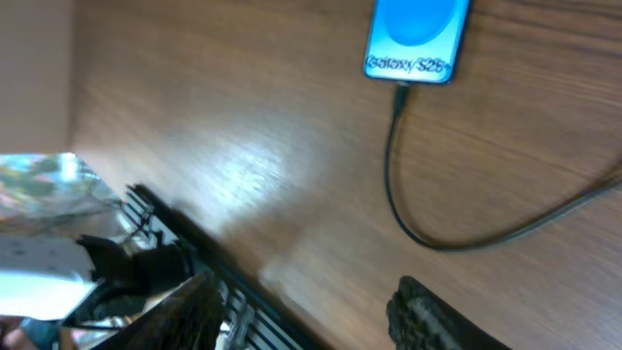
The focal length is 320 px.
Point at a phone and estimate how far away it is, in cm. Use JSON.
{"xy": [415, 33], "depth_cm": 24.6}
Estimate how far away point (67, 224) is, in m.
2.203
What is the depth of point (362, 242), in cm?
29.8
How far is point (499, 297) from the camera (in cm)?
23.2
